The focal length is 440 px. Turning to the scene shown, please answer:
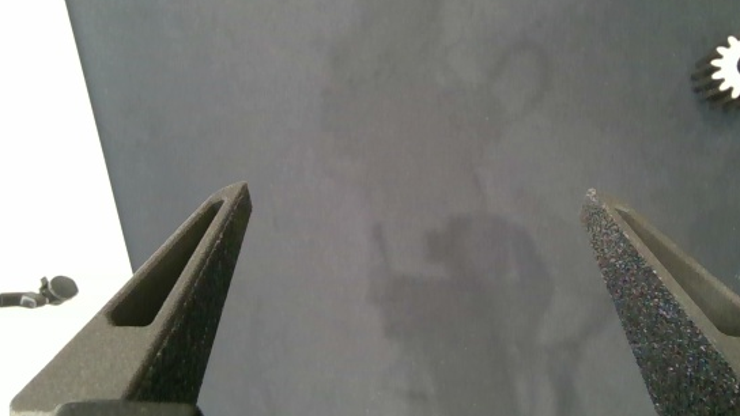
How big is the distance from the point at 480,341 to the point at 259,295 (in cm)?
17.5

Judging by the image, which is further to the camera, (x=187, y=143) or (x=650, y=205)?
(x=187, y=143)

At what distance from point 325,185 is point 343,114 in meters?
0.06

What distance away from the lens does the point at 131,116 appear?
1.223 feet

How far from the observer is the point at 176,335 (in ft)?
0.26

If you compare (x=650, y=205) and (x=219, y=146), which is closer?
(x=650, y=205)

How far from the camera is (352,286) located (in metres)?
0.34

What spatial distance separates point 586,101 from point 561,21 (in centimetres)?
5.9

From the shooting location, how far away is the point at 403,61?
1.072 feet

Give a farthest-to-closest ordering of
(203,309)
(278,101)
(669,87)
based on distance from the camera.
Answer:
1. (278,101)
2. (669,87)
3. (203,309)

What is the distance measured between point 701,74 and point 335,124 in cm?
24.9

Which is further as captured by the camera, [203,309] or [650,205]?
[650,205]

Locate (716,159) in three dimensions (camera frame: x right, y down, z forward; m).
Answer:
(0.228, -0.032, 0.284)

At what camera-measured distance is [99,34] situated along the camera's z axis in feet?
1.24

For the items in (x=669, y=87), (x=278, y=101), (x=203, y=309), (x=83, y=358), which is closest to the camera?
(x=83, y=358)

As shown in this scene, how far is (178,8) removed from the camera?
363 mm

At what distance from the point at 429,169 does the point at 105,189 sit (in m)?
0.27

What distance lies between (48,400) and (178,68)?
34.9 cm

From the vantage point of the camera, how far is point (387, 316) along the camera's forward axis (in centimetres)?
33.3

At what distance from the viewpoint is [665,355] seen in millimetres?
86

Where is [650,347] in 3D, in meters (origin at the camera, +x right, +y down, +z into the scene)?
(0.059, 0.030, 0.091)

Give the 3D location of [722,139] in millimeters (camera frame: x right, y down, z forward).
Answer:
(232, -45, 283)

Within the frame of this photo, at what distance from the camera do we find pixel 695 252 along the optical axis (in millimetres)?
287
